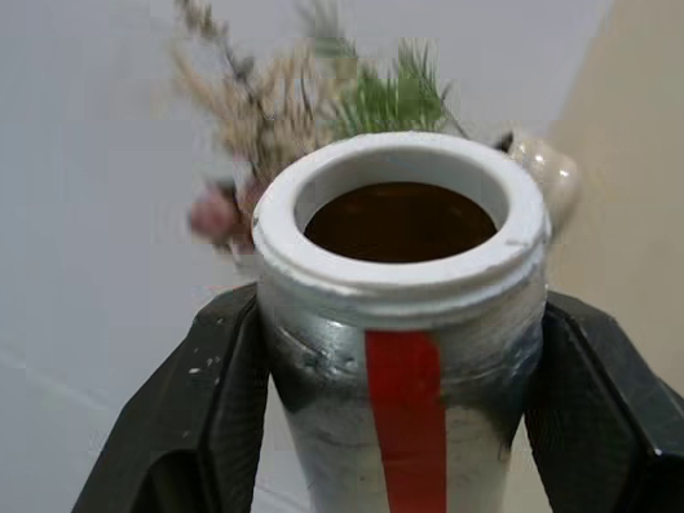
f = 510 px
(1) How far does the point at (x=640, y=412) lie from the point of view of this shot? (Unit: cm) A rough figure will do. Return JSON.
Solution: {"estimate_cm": 6}
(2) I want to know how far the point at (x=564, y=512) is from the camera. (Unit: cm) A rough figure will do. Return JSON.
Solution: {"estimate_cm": 8}
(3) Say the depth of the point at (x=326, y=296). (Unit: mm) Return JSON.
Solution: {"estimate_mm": 63}
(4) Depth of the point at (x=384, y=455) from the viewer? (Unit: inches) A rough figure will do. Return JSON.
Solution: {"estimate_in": 3}
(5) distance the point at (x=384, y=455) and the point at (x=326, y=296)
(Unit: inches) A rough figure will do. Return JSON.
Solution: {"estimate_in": 1}
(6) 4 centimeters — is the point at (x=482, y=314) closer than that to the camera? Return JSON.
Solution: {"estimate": false}
